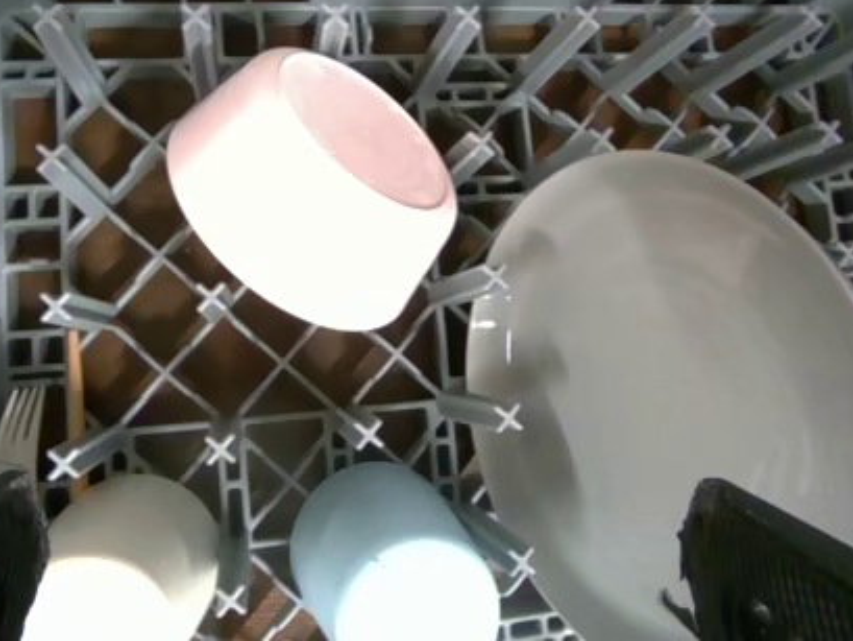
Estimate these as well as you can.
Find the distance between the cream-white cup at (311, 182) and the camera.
23 cm

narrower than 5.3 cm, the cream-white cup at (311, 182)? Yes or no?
No

